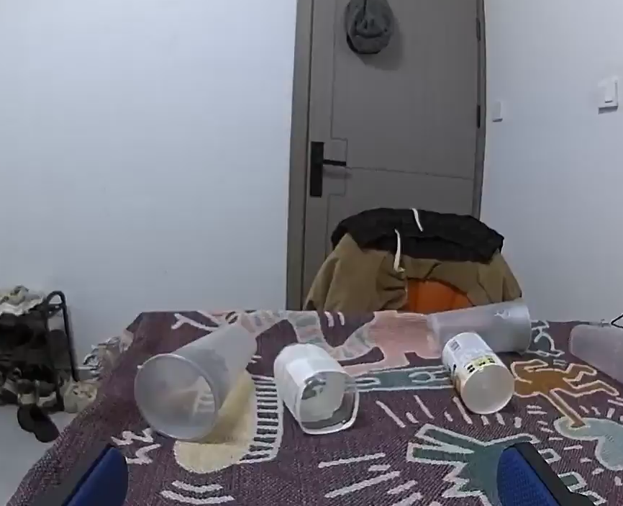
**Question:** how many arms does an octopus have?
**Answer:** An octopus has eight arms.

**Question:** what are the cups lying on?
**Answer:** A patterned tablecloth

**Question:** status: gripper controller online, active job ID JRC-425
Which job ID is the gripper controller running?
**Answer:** The active job ID is JRC-425.

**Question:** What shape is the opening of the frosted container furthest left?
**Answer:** Its opening is round.

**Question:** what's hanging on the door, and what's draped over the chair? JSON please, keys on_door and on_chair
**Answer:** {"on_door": "a grey cap", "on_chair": "a brown and black jacket"}

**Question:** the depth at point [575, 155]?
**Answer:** 49.7 inches

